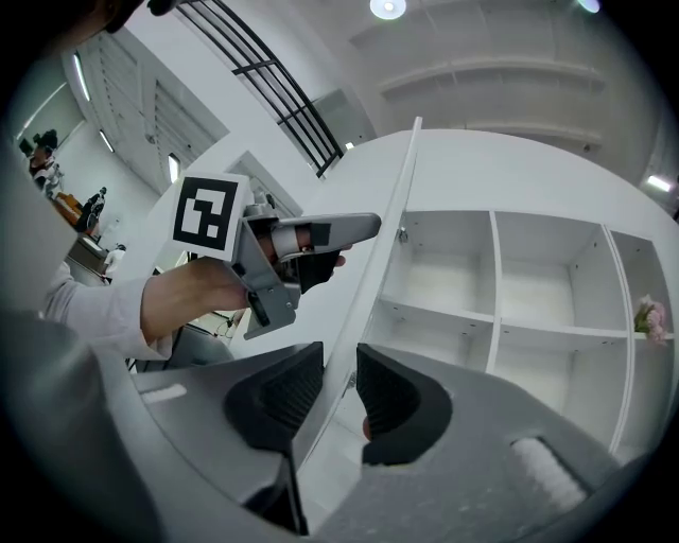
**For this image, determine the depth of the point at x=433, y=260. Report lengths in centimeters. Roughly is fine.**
About 59 centimeters from the camera.

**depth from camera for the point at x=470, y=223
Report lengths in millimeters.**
The depth is 402 millimeters.

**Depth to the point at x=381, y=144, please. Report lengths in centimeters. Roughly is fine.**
149 centimeters, roughly.

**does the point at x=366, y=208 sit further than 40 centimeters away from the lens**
yes

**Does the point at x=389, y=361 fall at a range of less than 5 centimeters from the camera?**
no

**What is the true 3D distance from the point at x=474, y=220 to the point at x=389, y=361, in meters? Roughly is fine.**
Looks like 0.52 meters.

